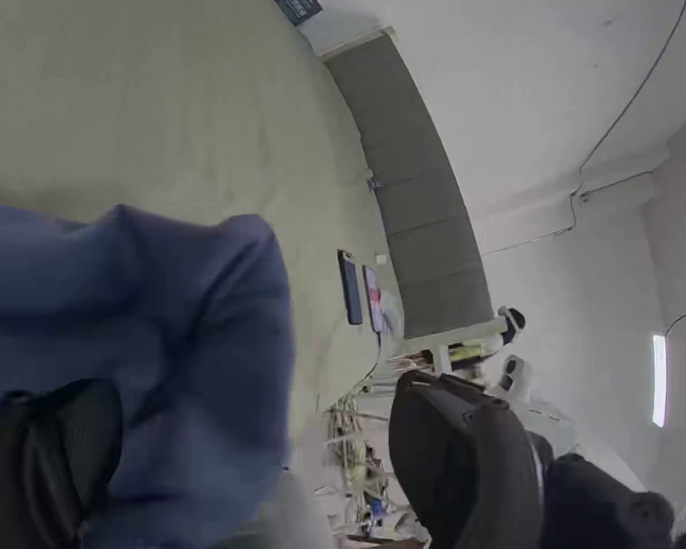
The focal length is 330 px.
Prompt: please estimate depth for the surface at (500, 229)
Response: 4234 millimeters.

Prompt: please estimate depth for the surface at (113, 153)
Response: 187 millimeters.

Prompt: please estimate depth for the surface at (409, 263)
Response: 1030 millimeters.

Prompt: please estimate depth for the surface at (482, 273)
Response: 982 millimeters.

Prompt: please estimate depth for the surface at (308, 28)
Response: 1080 millimeters.

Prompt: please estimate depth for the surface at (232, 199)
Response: 334 millimeters.

